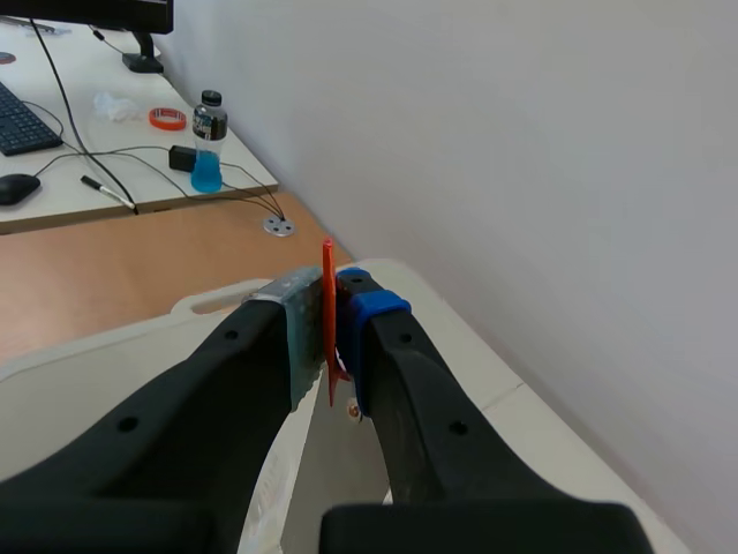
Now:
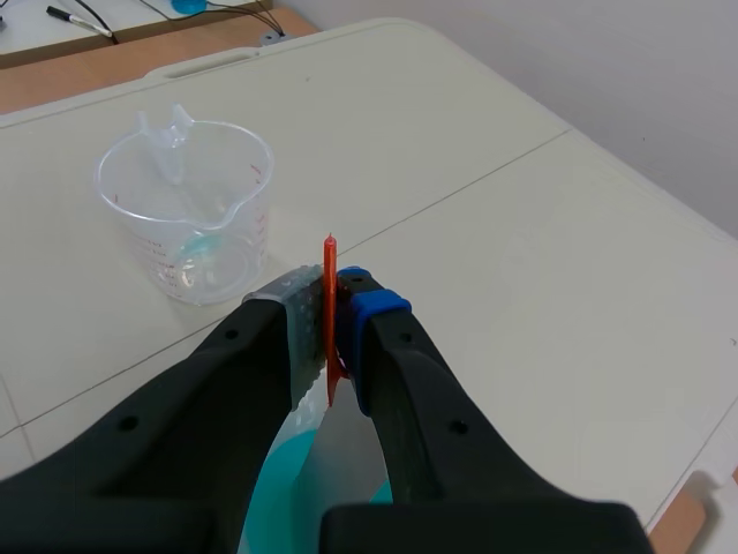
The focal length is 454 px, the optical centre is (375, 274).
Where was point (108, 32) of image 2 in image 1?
[132, 205]
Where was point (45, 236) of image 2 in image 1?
hidden
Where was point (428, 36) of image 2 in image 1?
[411, 280]
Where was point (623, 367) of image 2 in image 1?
out of view
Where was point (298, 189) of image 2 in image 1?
[295, 440]
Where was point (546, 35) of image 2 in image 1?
[505, 283]
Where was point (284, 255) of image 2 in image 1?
[279, 512]
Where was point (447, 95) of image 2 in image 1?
hidden
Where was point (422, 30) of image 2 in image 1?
[407, 273]
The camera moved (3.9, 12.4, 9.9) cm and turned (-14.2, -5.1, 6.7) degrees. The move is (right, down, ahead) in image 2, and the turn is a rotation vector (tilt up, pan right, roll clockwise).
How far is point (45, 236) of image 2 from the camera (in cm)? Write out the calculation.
Same point in image 1: hidden, so can't triangulate
Depth by eye: about 31.3 cm
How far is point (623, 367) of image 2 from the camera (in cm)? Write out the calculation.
Same point in image 1: out of view, so can't triangulate
Depth by eye: about 31.4 cm
